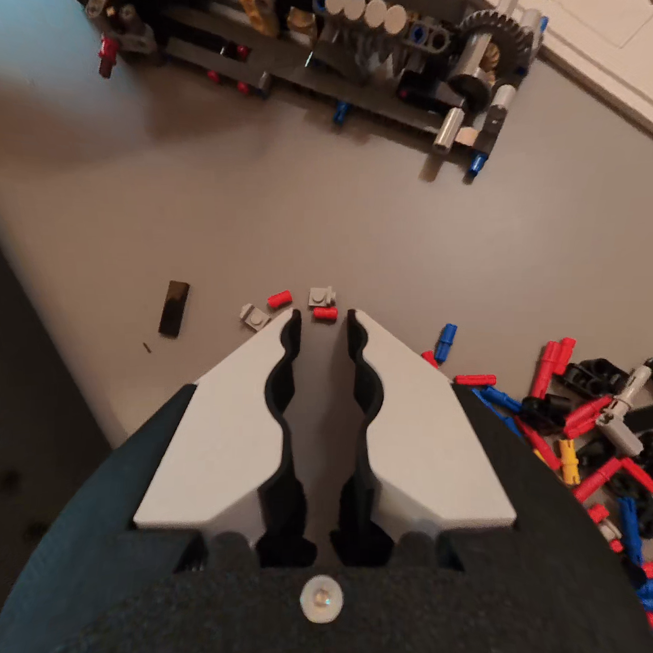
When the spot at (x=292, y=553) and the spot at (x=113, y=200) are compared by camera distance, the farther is the spot at (x=113, y=200).
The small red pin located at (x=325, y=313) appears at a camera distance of 152 millimeters.
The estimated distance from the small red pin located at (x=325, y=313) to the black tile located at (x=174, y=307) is 67 millimeters.
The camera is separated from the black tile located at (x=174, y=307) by 161 millimeters.
